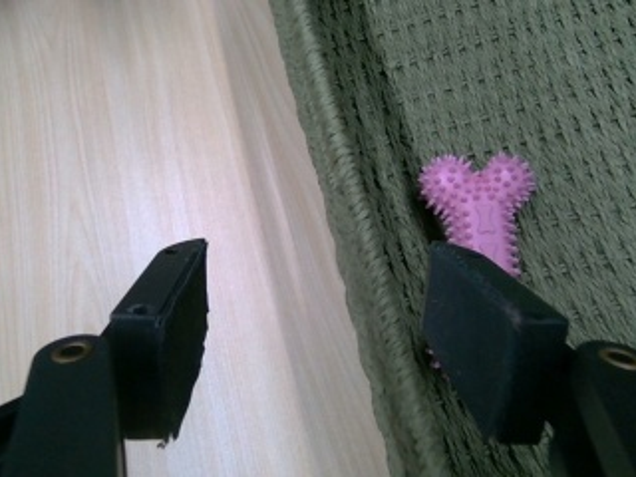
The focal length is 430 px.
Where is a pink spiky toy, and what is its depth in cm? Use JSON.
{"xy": [481, 211], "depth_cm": 21.9}
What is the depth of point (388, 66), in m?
0.280
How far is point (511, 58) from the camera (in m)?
0.270
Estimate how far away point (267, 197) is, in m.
0.276
